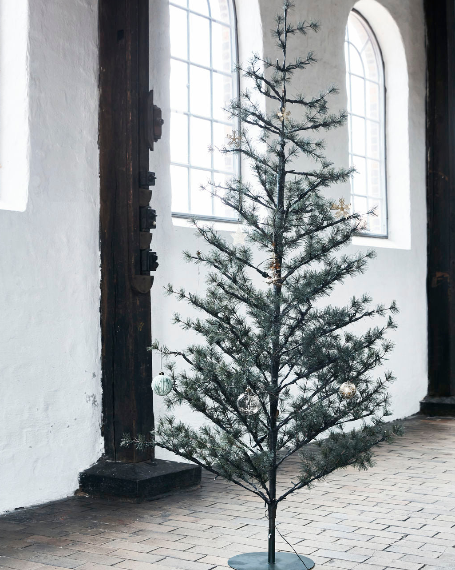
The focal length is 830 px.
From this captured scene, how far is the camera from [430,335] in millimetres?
7935

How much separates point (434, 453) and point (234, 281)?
315cm

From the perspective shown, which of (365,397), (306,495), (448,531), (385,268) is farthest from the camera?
(385,268)

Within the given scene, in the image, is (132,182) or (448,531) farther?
(132,182)

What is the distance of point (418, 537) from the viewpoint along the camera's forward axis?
12.3 feet

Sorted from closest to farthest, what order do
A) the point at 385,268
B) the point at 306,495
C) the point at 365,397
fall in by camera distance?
the point at 365,397 → the point at 306,495 → the point at 385,268

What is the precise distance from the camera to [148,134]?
4.77 metres

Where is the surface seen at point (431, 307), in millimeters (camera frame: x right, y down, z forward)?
(1946, 214, 7927)

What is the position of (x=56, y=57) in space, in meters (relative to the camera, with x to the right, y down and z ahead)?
(-0.93, -1.24, 4.54)

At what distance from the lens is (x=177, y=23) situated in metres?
5.72

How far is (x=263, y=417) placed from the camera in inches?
152

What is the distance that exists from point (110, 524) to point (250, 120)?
2.02m

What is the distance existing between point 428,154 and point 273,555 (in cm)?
551

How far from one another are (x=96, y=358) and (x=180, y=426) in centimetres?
158

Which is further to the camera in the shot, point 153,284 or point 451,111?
point 451,111

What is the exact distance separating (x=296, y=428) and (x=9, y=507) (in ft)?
5.74

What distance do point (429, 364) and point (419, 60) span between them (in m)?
2.92

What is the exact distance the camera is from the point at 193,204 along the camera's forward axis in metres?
5.77

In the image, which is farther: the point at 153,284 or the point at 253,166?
the point at 153,284

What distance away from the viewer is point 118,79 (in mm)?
4731

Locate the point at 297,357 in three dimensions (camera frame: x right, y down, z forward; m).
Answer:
(0.27, 0.28, 3.25)

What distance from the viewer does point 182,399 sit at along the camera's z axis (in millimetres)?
3290

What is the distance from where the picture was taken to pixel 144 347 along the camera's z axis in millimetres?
4753
